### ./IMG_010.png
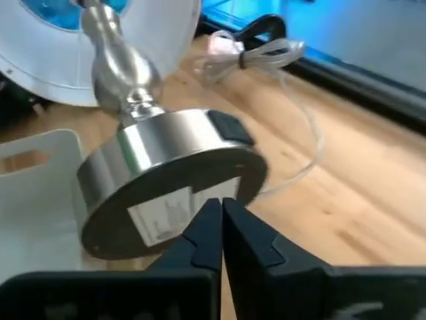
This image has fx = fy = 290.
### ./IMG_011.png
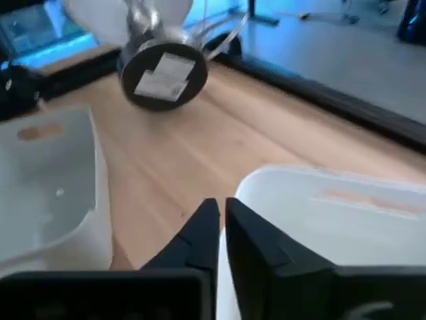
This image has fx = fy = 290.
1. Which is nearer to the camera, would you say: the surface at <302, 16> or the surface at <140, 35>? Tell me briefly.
I'd say the surface at <140, 35>.
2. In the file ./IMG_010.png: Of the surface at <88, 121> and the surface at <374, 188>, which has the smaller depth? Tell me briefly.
The closer one is the surface at <374, 188>.
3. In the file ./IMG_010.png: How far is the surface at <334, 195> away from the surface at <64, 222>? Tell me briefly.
Close to 25.1 cm.
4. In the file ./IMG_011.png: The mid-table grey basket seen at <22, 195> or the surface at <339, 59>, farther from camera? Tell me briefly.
The more distant is the surface at <339, 59>.
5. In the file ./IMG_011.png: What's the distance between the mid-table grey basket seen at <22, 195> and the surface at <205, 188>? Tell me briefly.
Estimated: 22.9 cm.
